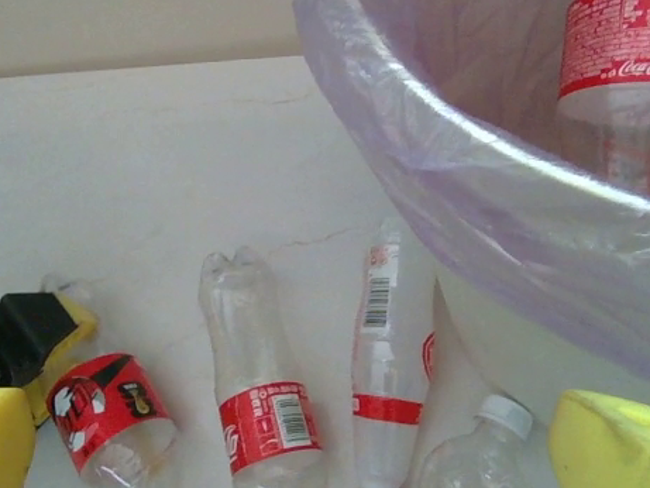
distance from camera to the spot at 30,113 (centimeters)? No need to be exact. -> The camera is 66 cm from the spot at 30,113.
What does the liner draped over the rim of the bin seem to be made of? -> Thin, see-through plastic
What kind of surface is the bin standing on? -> A pale, whitish surface with faint veins
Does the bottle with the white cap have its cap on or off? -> The cap is on.
